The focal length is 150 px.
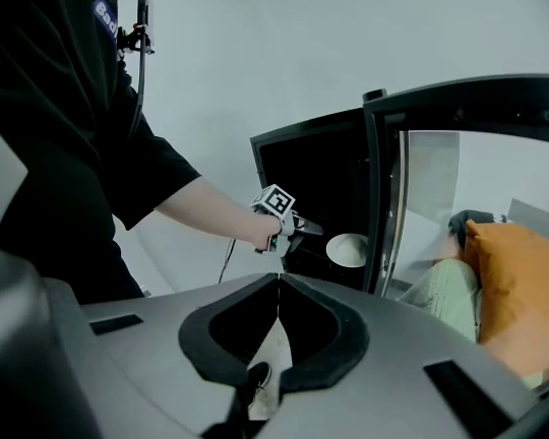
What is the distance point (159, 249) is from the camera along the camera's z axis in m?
0.620

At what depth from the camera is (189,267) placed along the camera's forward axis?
72.6cm

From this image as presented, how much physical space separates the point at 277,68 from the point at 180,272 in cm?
124.2

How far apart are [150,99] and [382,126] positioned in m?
0.818

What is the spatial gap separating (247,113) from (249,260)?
839 millimetres

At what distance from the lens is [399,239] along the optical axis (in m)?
0.200

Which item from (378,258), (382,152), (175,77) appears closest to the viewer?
(382,152)

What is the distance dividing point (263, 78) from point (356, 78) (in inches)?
20.09

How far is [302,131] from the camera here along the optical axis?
11.28 inches

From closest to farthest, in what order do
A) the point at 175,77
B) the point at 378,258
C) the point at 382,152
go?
the point at 382,152, the point at 378,258, the point at 175,77

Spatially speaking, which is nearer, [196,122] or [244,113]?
[196,122]

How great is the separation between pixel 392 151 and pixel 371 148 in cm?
2.7

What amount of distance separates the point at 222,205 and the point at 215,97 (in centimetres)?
64.9

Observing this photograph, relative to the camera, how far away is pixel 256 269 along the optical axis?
3.182ft

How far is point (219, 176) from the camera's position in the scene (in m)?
0.714

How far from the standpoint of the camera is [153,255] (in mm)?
611

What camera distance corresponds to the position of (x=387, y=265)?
0.226 metres

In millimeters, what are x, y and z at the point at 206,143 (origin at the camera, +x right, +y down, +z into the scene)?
(-323, -351, 637)

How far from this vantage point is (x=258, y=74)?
638 millimetres

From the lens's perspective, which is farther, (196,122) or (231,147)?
(231,147)

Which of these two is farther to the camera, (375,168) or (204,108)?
(204,108)

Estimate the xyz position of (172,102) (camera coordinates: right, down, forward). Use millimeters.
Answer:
(-458, -502, 486)

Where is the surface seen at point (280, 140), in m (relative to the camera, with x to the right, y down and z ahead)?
(0.013, -0.190, 0.341)
